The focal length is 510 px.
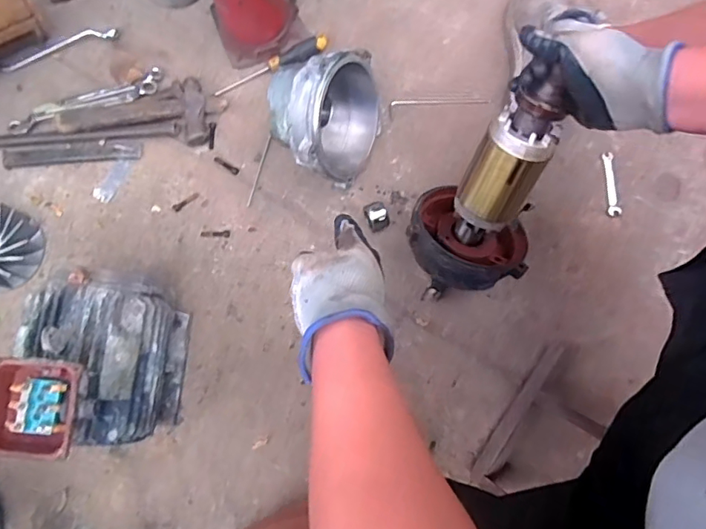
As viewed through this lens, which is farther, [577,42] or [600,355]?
[600,355]

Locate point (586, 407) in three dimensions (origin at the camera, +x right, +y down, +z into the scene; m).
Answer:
(0.360, 0.221, 0.796)

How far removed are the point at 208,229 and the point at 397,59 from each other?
18.27 inches

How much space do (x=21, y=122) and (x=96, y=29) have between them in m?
0.222

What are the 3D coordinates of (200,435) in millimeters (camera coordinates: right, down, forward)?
(-236, 263, 782)

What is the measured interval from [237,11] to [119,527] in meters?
0.825

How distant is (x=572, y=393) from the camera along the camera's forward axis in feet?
2.635

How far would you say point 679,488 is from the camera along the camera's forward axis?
0.295 metres

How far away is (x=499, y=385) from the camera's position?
2.655 feet

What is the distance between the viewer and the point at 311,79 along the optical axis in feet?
2.314

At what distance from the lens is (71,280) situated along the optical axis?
639 millimetres

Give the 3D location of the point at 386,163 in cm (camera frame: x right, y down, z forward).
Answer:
(5.8, -17.6, 88.6)

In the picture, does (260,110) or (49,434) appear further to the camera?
(260,110)

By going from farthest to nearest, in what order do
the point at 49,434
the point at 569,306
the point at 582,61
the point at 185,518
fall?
the point at 569,306, the point at 185,518, the point at 49,434, the point at 582,61

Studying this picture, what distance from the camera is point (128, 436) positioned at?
655 millimetres

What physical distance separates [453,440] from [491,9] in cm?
79.2

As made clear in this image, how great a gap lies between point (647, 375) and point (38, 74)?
3.830 ft

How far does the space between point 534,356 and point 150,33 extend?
886 millimetres

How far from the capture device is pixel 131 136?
2.871 feet

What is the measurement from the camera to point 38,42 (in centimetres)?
89.3

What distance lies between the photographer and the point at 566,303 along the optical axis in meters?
0.844

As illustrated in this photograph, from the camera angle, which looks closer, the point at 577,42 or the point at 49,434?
the point at 577,42

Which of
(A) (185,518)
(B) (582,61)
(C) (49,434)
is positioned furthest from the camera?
(A) (185,518)
